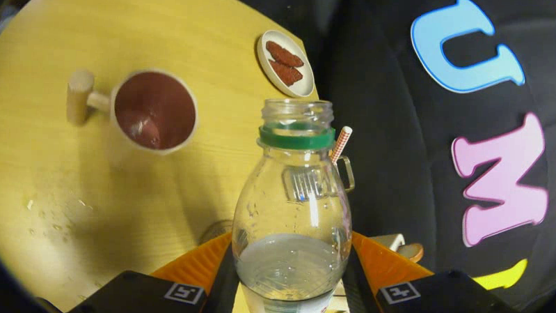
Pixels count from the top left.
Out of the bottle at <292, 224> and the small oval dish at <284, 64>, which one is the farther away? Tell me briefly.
The small oval dish, I'd say.

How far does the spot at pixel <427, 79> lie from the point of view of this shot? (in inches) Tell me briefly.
Looks like 18.2 inches.

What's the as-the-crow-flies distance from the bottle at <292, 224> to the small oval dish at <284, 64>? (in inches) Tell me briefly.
Somewhere around 20.7 inches.

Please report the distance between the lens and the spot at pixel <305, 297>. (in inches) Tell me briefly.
Approximately 3.8 inches.

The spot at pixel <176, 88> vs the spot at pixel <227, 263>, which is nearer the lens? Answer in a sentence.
That would be the spot at pixel <227, 263>.

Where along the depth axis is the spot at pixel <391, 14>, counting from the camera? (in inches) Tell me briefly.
Approximately 19.5 inches.

